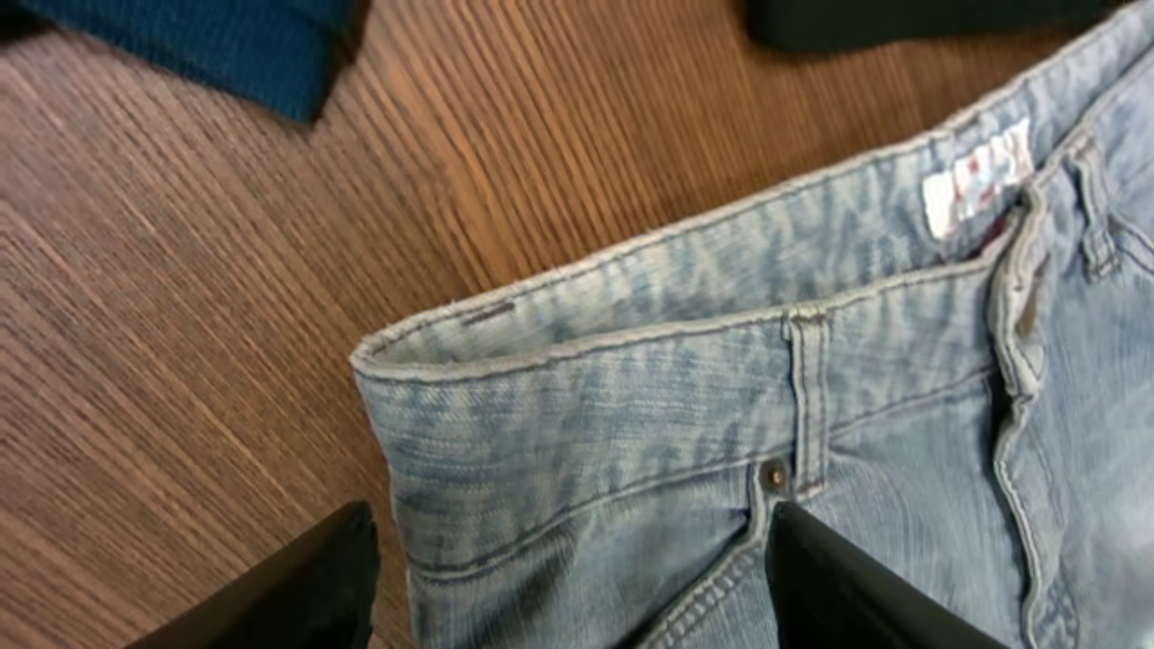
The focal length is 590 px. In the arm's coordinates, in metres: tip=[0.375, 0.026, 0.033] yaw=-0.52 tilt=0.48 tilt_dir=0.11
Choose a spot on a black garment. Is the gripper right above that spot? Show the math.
Black garment: at (796, 26)
Spot straight below the gripper: (516, 462)
Error right in the picture ~ 0.076 m
Error up in the picture ~ 0.097 m
Picture right, in the arm's axes = (cos(yaw), sin(yaw)) = (cos(-0.52), sin(-0.52)) = (0.868, -0.497)
Picture up, in the arm's axes = (-sin(yaw), cos(yaw)) = (0.497, 0.868)
Move = error right * picture right + error up * picture up = 0.076 * (0.868, -0.497) + 0.097 * (0.497, 0.868) = (0.114, 0.046) m
Target = tip + move = (0.375, 0.026) + (0.114, 0.046) = (0.489, 0.072) m
Distance to move = sqrt(0.114**2 + 0.046**2) = 0.123 m
Lined up (within 0.02 m)? 0.123 >= 0.02, so no
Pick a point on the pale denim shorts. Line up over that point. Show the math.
Pale denim shorts: at (842, 354)
Spot straight below the gripper: (516, 462)
Error right in the picture ~ 0.094 m
Error up in the picture ~ 0.015 m
Picture right, in the arm's axes = (cos(yaw), sin(yaw)) = (cos(-0.52), sin(-0.52)) = (0.868, -0.497)
Picture up, in the arm's axes = (-sin(yaw), cos(yaw)) = (0.497, 0.868)
Move = error right * picture right + error up * picture up = 0.094 * (0.868, -0.497) + 0.015 * (0.497, 0.868) = (0.089, -0.034) m
Target = tip + move = (0.375, 0.026) + (0.089, -0.034) = (0.464, -0.008) m
Distance to move = sqrt(0.089**2 + (-0.034)**2) = 0.095 m
Lined up already (within 0.02 m)? 0.095 >= 0.02, so no
